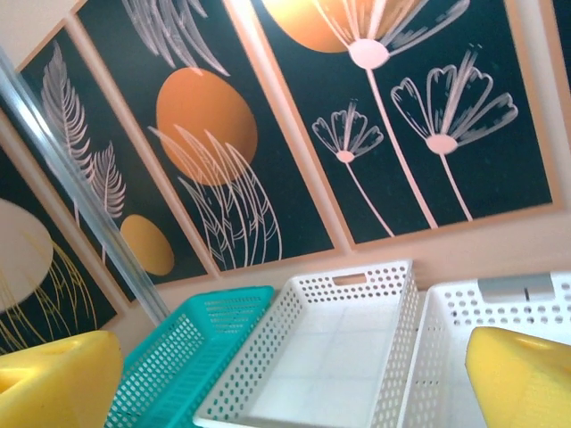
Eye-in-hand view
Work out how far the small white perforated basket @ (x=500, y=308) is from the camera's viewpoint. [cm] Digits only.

45.9

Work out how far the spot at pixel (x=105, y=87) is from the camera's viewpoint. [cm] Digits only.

73.1

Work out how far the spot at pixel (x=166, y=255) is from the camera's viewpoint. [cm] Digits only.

89.9

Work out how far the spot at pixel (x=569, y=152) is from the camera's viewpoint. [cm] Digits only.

46.4

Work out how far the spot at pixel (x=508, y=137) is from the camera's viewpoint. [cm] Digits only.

48.5

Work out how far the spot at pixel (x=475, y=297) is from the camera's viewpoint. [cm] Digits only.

46.9

